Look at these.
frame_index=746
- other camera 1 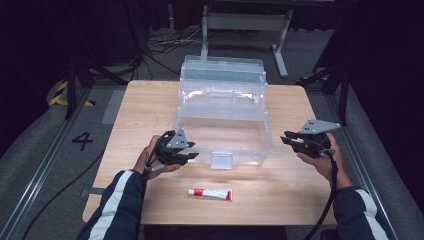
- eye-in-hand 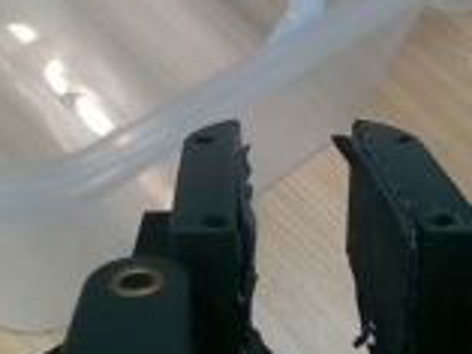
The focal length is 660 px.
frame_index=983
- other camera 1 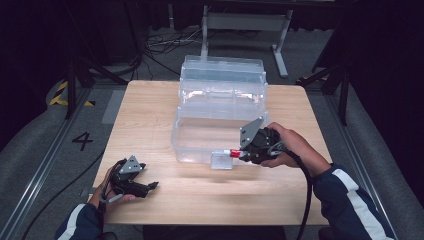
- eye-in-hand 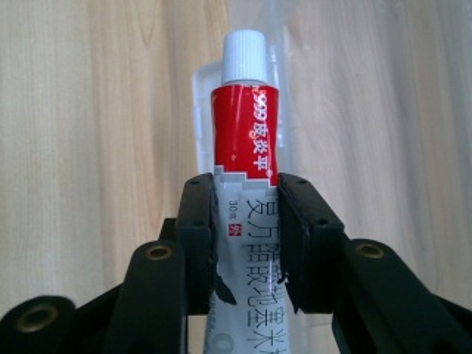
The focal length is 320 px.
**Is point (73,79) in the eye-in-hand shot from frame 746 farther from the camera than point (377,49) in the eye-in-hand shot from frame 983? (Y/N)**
N

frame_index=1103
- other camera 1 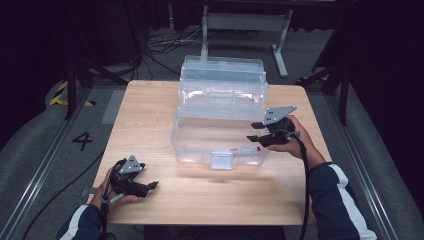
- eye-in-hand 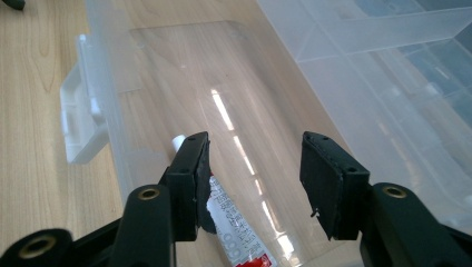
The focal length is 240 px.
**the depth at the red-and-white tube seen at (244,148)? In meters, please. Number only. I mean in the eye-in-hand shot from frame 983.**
0.090

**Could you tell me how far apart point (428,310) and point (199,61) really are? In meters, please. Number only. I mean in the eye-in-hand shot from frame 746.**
0.209

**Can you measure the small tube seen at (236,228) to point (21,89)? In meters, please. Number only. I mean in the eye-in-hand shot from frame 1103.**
0.241

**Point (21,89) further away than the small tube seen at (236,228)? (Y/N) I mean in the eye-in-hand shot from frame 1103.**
Y

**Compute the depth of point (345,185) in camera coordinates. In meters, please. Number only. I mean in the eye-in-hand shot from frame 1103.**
0.071

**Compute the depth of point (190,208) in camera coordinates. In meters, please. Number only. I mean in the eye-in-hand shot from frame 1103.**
0.074

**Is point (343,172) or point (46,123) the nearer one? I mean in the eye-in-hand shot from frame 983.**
point (46,123)

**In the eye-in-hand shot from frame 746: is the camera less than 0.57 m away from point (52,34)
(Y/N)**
Y

